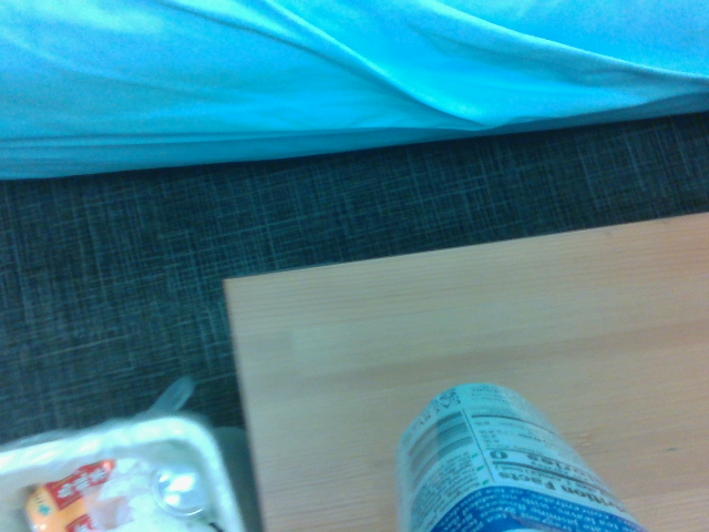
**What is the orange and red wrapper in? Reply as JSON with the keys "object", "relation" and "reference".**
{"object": "orange and red wrapper", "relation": "in", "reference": "white-lined bin"}

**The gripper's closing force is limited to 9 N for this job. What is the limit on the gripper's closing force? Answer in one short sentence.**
The closing force is limited to 9 N.

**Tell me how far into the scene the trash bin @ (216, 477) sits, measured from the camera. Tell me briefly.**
About 42.7 centimeters from the camera.

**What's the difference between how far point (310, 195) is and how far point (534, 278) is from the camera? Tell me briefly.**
I'd say 34.5 centimeters.

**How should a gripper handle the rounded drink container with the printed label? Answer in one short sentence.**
Grip it around its sides with gentle, even pressure so that it isn't crushed or dropped.

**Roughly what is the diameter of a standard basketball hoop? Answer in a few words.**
About 46 cm (18 inches)

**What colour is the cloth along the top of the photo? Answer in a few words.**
Bright blue

